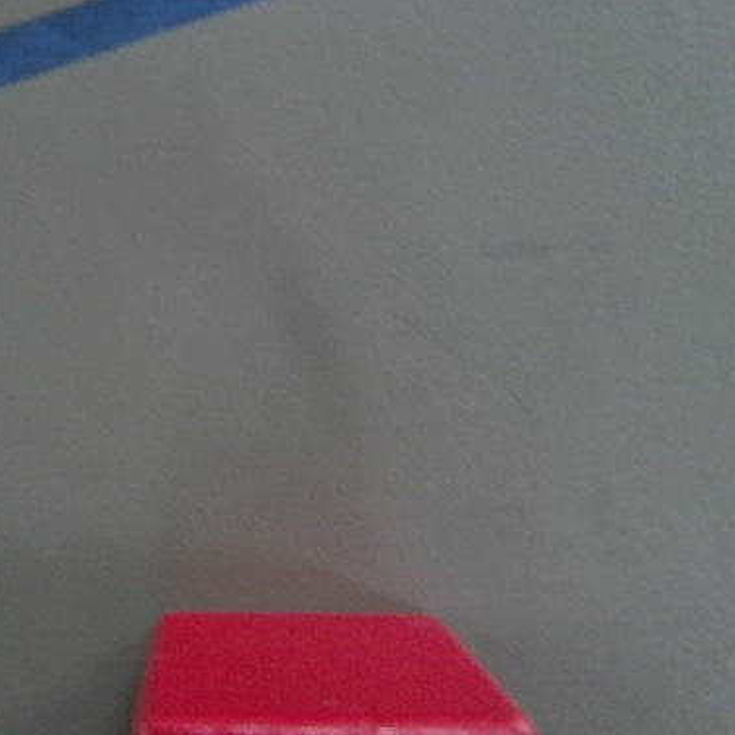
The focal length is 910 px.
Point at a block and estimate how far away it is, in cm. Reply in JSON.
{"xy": [253, 694], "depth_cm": 11.9}
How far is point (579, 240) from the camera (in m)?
0.17
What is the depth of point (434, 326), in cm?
16.4
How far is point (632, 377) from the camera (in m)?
0.16
